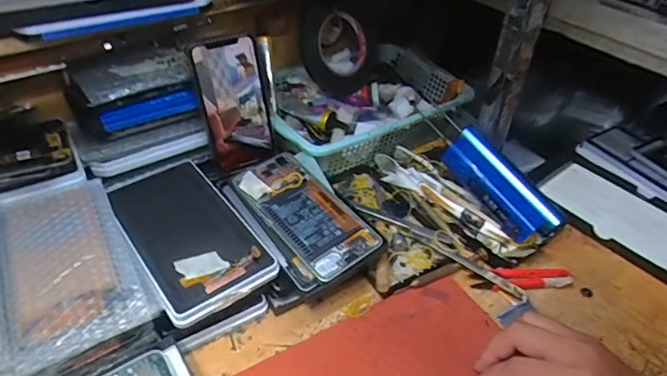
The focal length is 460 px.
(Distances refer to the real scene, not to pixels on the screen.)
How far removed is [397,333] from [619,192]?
0.320 meters

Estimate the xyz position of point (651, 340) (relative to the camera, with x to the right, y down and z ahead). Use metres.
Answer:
(0.281, 0.135, 0.412)

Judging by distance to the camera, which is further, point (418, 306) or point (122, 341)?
point (418, 306)

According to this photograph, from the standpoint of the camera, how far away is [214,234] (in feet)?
1.421

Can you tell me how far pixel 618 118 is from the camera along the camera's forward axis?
753mm

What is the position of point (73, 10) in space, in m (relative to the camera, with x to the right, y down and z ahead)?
(-0.219, -0.150, 0.391)

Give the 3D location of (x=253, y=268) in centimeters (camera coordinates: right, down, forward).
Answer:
(-7.0, 7.1, 40.9)

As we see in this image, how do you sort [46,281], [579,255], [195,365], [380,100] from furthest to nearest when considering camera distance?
[380,100], [579,255], [195,365], [46,281]

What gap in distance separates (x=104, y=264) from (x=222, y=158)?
0.184 m

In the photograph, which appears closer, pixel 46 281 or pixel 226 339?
pixel 46 281

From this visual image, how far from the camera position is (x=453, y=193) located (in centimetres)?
54.5

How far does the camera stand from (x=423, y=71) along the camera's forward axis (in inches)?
25.81

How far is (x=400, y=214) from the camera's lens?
52.2 cm

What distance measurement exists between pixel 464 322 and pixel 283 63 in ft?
1.299

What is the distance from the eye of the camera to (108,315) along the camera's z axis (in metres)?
0.331

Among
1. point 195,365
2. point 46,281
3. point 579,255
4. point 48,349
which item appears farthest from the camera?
point 579,255

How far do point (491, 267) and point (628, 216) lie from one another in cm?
17.7

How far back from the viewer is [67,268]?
0.358m

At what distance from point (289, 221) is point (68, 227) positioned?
0.623ft

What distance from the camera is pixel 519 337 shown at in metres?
0.357

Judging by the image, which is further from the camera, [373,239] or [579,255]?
[579,255]

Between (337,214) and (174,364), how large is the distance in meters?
0.194

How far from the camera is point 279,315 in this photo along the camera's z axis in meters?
0.431
